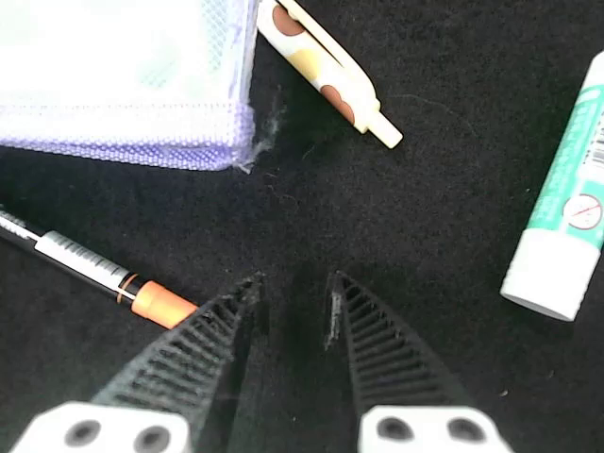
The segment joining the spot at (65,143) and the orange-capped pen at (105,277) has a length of 0.04 metres.
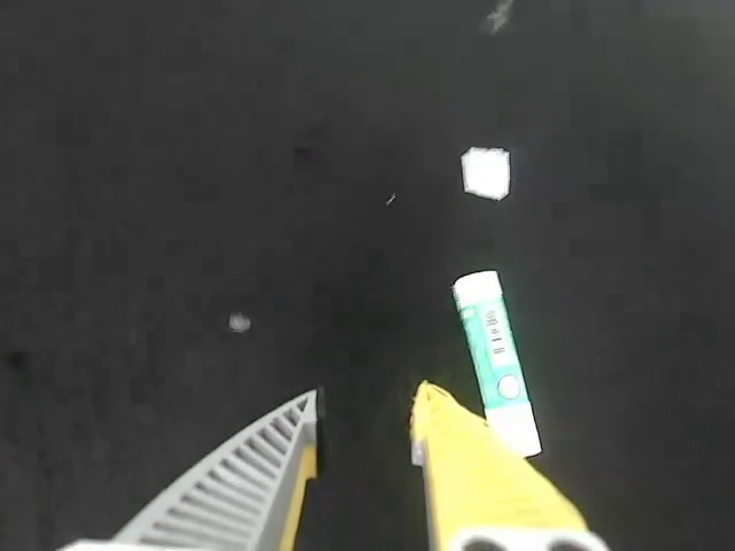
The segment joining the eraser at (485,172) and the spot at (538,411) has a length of 0.13 metres.
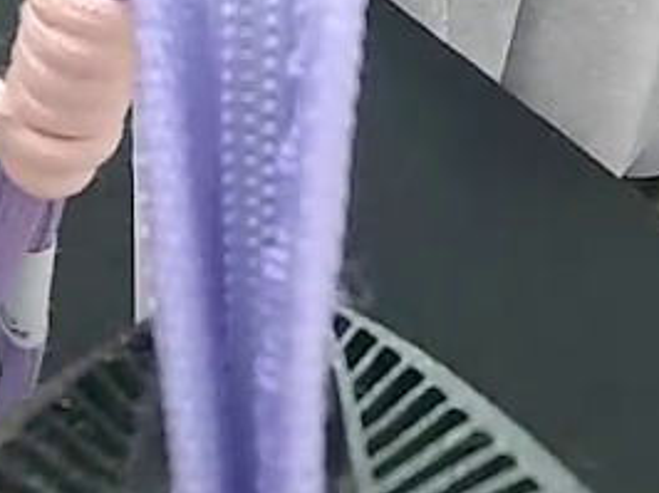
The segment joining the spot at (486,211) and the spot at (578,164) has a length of 0.08 metres.
